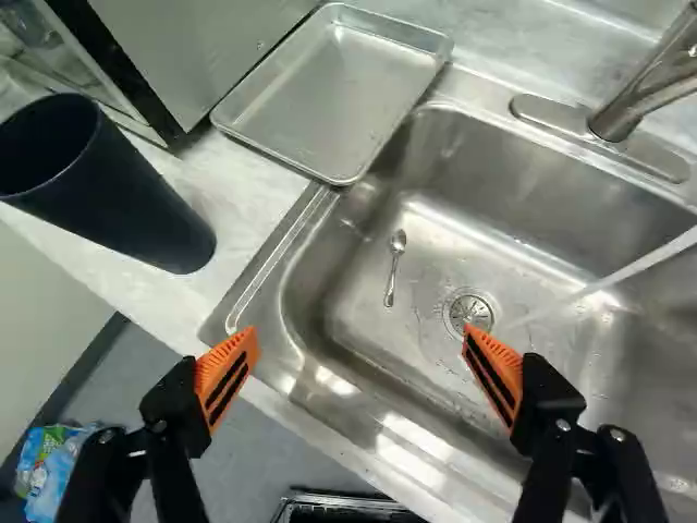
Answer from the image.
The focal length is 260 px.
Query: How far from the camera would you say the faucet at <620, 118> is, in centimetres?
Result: approximately 30.4 centimeters
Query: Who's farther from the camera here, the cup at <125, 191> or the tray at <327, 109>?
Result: the tray
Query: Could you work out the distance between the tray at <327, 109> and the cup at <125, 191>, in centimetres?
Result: approximately 28.7 centimeters
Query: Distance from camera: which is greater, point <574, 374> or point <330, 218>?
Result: point <574, 374>
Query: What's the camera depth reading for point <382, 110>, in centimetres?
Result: approximately 37.1 centimeters
